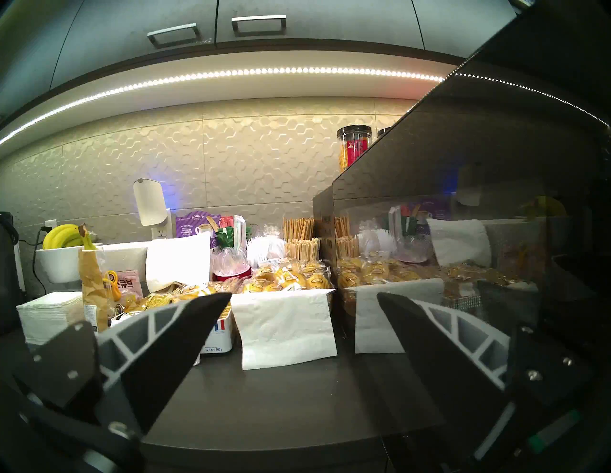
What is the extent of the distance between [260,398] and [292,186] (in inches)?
24.69

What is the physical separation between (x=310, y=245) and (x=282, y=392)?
37.3cm

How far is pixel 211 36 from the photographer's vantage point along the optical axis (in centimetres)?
40.8

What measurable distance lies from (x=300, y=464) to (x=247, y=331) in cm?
21.6

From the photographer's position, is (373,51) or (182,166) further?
(182,166)

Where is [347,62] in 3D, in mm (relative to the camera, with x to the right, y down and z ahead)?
(108, -435, 539)

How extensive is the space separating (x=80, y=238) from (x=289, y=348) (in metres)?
0.63

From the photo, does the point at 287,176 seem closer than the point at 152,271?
No

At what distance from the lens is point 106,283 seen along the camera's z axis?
1.383 feet

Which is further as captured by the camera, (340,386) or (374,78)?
(374,78)

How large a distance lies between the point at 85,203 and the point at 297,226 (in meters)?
0.79

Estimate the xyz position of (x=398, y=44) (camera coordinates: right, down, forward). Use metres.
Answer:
(0.207, -0.419, 0.444)

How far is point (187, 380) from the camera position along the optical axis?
335 millimetres

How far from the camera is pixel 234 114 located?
75.1 centimetres

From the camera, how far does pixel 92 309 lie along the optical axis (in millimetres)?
386

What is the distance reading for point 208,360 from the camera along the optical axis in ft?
1.28

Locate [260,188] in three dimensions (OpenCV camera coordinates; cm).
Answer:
(-14.7, -15.8, 77.9)

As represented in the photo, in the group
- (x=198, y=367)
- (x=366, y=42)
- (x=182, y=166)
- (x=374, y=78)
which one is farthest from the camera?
(x=182, y=166)

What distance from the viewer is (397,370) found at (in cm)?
33.6

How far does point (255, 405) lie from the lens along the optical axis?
11.37 inches

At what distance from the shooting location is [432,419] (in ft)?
0.77

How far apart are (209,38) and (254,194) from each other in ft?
1.50

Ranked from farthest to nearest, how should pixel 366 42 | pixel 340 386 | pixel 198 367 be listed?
1. pixel 366 42
2. pixel 198 367
3. pixel 340 386
